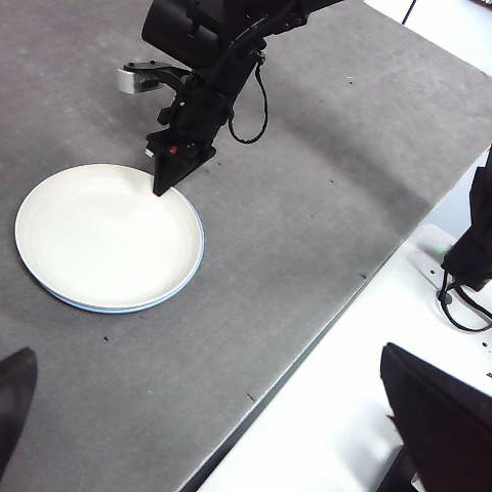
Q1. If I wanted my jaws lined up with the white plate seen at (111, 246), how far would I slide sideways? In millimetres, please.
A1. Left: 115 mm.

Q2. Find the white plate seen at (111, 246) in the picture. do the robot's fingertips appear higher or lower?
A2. Lower.

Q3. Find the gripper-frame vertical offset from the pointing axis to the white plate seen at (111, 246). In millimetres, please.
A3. Down: 115 mm.

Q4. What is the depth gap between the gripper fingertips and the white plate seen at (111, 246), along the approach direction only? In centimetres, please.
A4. 39.2 cm.

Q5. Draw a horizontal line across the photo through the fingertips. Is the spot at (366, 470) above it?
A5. No.

